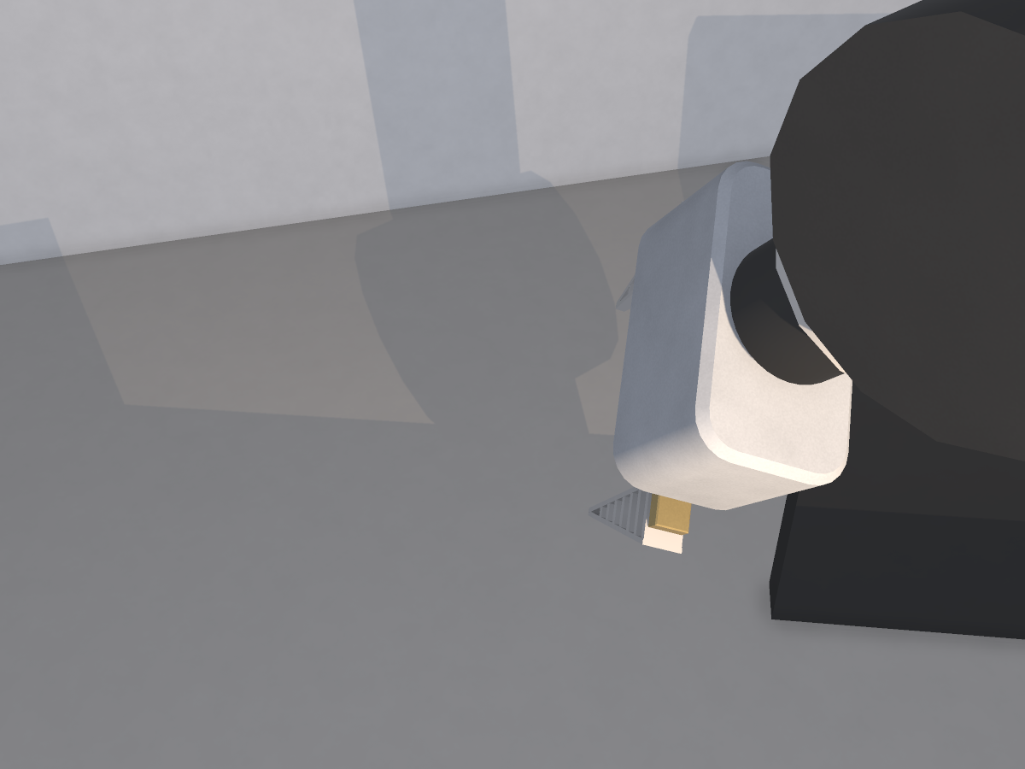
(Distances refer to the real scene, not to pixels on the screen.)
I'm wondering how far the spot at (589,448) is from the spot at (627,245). 0.72 m.
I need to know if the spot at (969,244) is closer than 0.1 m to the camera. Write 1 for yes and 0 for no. 0
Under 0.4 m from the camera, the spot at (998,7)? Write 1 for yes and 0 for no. 1
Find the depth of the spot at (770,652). 1.85 m.
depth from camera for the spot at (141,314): 2.59 m.
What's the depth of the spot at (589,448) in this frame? 2.22 m.
